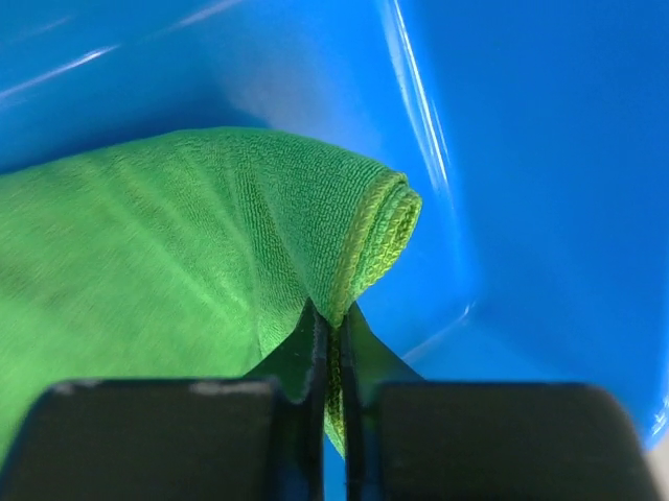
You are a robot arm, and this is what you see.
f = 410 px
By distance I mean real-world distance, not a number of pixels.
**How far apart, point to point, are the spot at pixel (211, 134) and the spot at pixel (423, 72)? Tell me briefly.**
Around 4.6in, point to point.

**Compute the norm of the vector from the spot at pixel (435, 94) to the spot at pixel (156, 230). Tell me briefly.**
Estimated: 6.2in.

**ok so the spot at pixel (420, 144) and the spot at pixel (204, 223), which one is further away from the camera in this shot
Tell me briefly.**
The spot at pixel (420, 144) is further away.

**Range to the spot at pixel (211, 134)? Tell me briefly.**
It's 6.6in away.

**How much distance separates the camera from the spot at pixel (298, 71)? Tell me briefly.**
Close to 7.4in.

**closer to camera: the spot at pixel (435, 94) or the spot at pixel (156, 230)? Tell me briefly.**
Should be the spot at pixel (156, 230).

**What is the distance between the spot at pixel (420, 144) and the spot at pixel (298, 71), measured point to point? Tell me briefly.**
Roughly 3.2in in a straight line.

